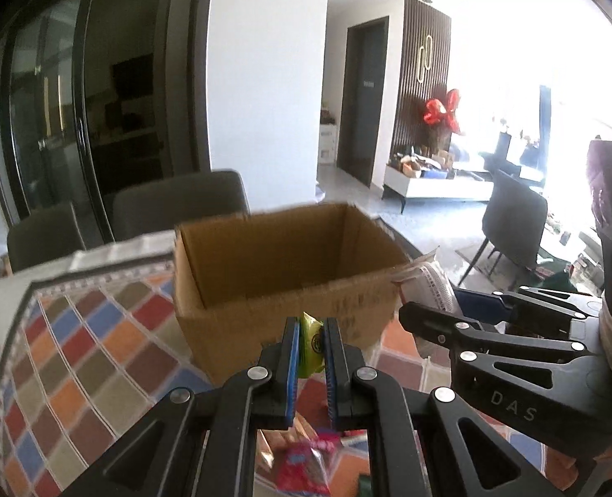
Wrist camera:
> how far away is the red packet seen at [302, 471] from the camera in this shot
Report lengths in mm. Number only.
178
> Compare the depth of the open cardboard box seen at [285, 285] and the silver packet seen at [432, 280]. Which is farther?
open cardboard box
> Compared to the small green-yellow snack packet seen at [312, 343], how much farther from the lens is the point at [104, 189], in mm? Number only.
2345
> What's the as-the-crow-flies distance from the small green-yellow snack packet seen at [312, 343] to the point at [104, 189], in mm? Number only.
3592
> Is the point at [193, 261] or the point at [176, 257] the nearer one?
point at [176, 257]
